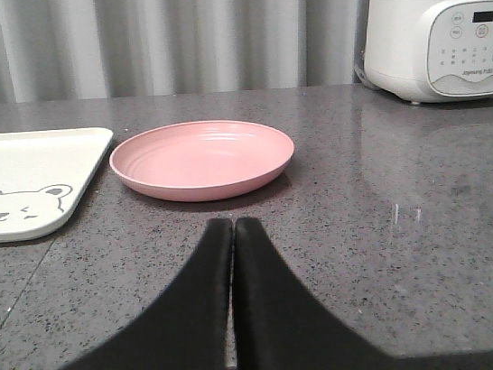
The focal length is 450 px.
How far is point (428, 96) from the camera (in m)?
0.659
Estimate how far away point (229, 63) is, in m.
0.836
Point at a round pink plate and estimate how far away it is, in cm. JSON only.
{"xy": [205, 160], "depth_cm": 50.4}
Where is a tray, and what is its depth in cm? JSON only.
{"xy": [16, 184], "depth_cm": 46.8}
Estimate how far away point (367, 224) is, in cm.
37.4
